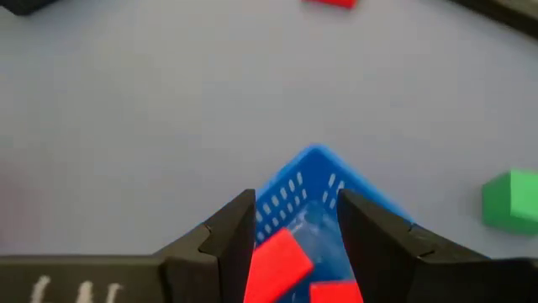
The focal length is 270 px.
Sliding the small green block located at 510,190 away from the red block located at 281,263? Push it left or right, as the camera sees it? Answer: right
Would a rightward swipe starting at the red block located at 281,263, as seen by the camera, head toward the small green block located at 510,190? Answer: yes
